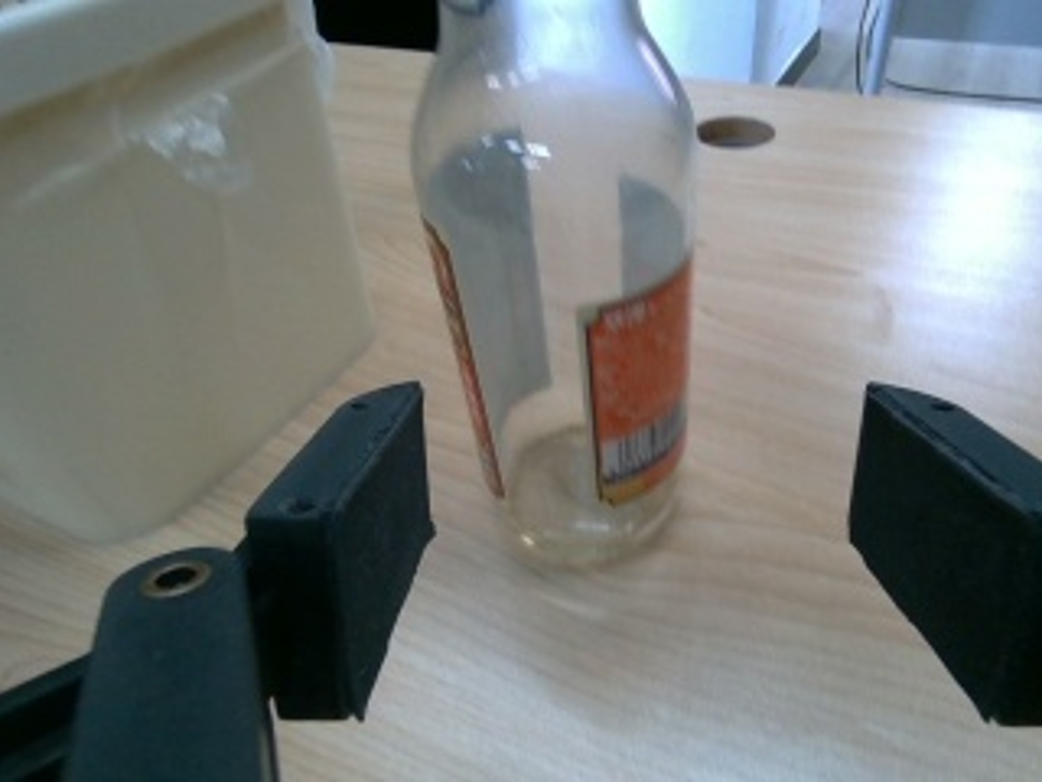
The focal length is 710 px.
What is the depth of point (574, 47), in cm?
12.6
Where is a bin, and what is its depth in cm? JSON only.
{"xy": [99, 275], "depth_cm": 18.9}
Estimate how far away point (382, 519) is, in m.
0.081
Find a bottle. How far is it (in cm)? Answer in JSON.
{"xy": [564, 275], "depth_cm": 14.2}
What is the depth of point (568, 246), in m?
0.139
